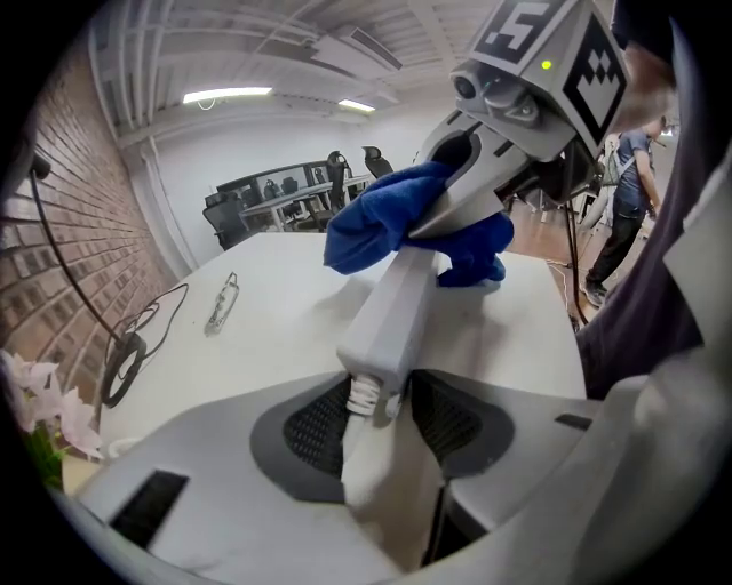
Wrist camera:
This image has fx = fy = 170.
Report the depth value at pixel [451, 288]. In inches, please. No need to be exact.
Roughly 7 inches
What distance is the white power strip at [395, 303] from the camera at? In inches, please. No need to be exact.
Roughly 4 inches
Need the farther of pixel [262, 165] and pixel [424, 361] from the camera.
Pixel [262, 165]
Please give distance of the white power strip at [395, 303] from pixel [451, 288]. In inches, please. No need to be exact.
Roughly 4 inches
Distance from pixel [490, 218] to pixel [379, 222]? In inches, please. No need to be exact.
Roughly 3 inches
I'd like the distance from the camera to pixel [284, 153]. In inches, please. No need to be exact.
Roughly 119 inches
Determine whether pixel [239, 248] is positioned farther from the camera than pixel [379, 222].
Yes
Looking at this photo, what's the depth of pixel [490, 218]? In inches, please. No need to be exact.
Roughly 5 inches
